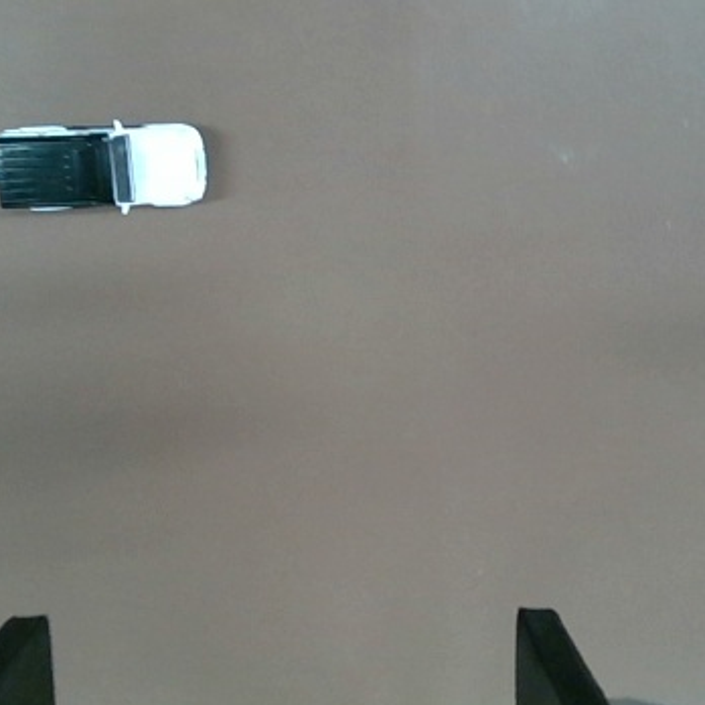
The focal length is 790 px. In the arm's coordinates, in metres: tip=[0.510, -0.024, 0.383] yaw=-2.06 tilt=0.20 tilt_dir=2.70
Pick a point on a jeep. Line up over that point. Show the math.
Jeep: at (100, 167)
Spot straight below the gripper: (316, 259)
Error right in the image ~ -0.131 m
Error up in the image ~ 0.069 m
Image right, in the arm's axes = (cos(yaw), sin(yaw)) = (cos(-2.06), sin(-2.06)) = (-0.470, -0.883)
Image up, in the arm's axes = (-sin(yaw), cos(yaw)) = (0.883, -0.470)
Move = error right * image right + error up * image up = -0.131 * (-0.470, -0.883) + 0.069 * (0.883, -0.470) = (0.122, 0.083) m
New position = tip + move = (0.510, -0.024) + (0.122, 0.083) = (0.632, 0.059) m
Length of the move = sqrt(0.122**2 + 0.083**2) = 0.148 m
Lined up before moving (within 0.02 m)? 0.148 >= 0.02, so no
